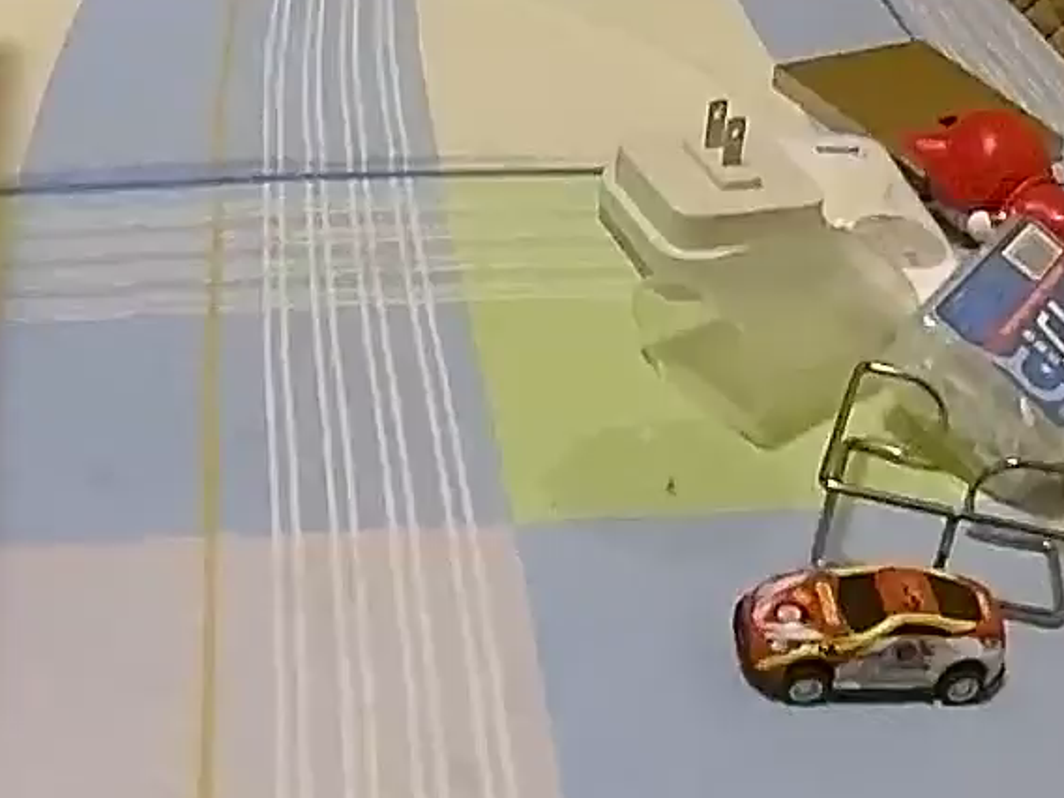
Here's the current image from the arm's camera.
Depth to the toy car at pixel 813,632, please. 301 millimetres
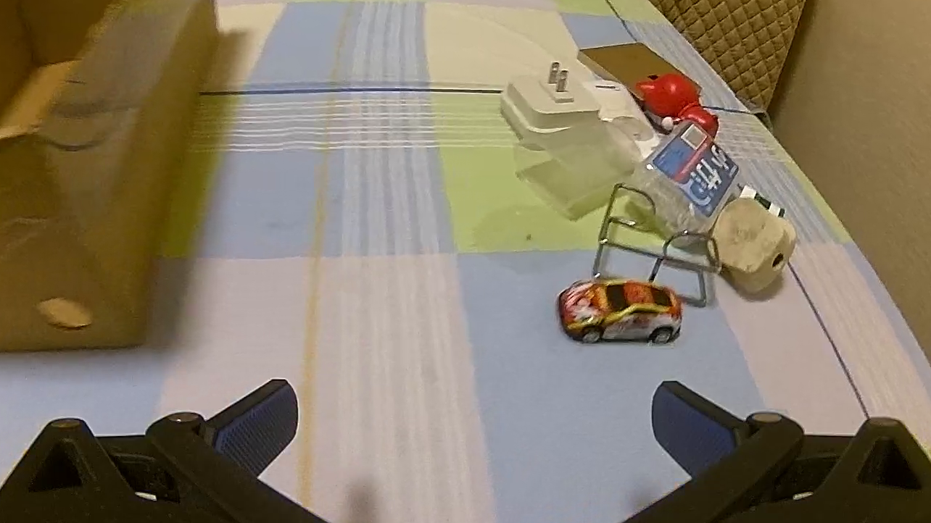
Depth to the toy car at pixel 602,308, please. 256 millimetres
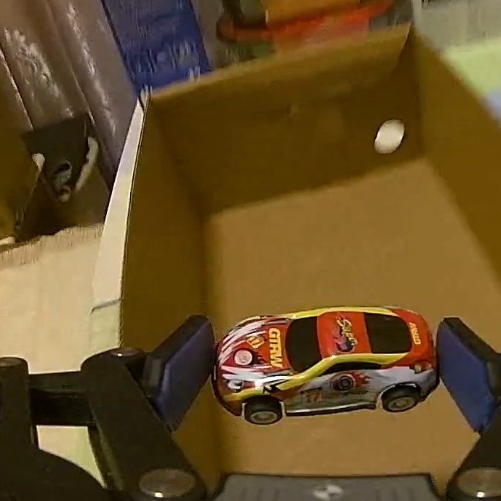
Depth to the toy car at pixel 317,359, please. 134 millimetres
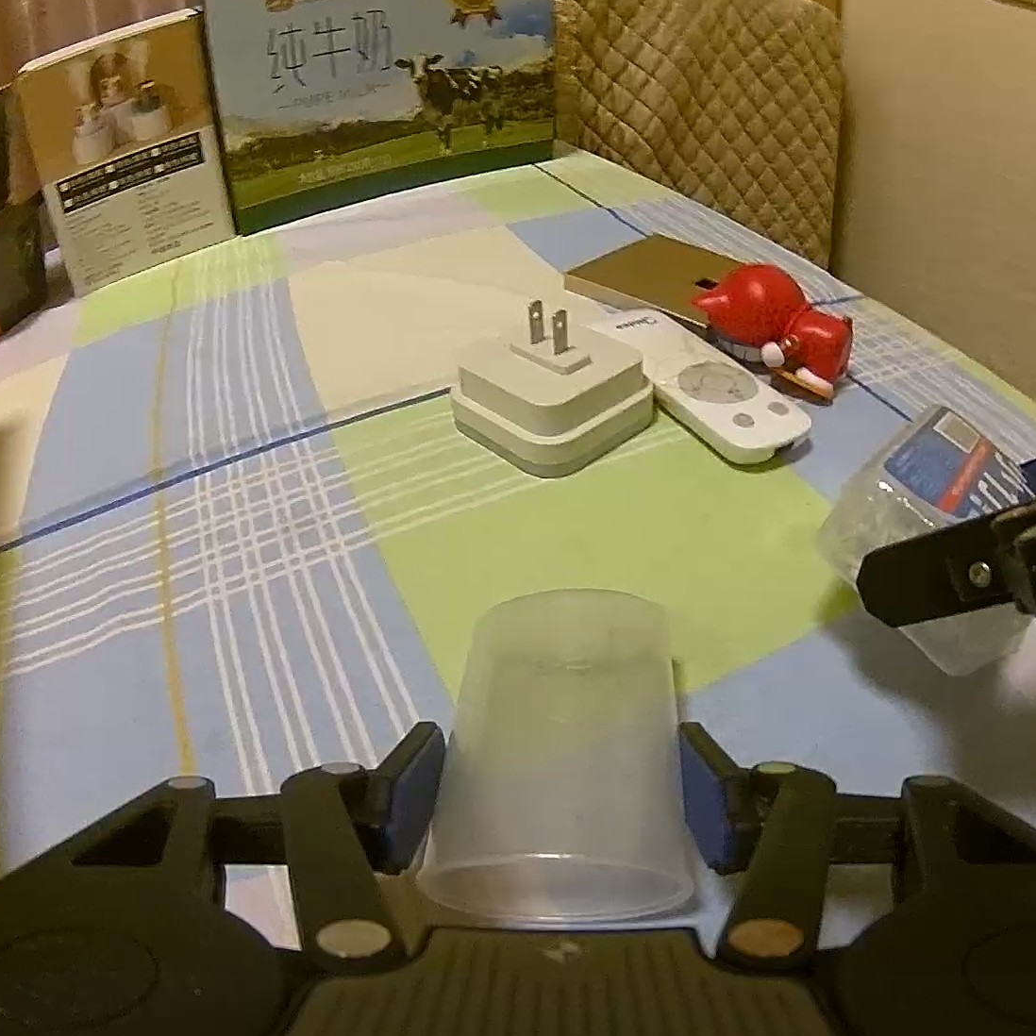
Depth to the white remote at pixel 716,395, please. 259 millimetres
